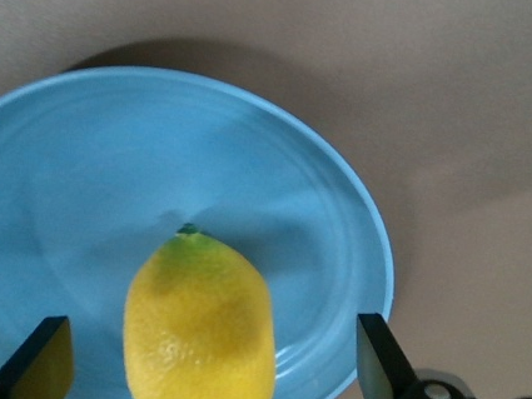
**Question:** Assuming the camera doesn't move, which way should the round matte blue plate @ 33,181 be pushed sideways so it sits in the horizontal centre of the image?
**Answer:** right

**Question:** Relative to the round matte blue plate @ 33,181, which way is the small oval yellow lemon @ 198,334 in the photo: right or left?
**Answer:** right

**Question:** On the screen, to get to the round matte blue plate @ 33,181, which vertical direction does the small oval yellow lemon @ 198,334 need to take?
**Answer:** up

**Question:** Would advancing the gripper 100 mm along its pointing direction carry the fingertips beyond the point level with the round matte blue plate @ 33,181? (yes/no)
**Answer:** Yes.

